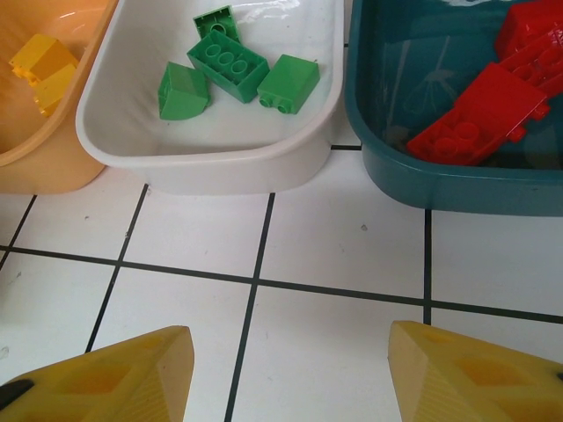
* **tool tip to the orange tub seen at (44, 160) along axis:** 0.15 m
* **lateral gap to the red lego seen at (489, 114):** right: 0.12 m
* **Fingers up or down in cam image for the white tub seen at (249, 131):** up
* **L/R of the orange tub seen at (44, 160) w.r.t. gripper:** left
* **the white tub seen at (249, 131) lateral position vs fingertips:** left: 0.03 m
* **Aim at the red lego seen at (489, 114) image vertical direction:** up
